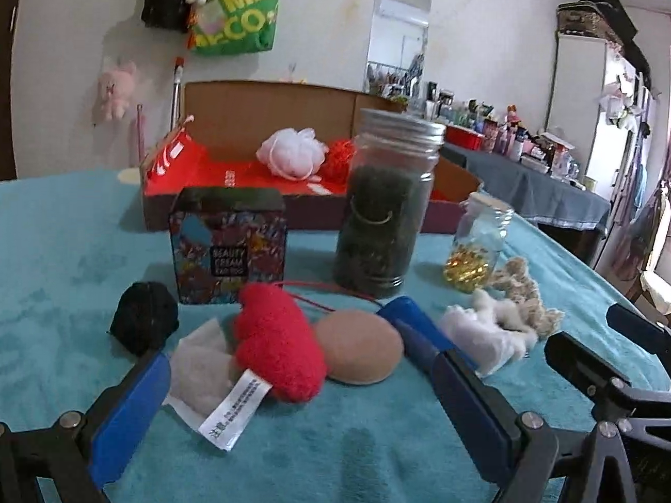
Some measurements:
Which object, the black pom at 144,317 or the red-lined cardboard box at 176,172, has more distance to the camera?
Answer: The red-lined cardboard box lies farther out.
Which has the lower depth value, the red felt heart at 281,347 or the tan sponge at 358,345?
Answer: The red felt heart is the nearer one.
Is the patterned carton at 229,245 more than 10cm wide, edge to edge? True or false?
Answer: False.
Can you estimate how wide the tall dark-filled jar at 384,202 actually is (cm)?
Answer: Something like 5.5cm.
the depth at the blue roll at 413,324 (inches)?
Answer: About 7.0in from the camera.
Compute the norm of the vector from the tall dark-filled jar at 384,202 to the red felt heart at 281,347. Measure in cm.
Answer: ~10.9cm
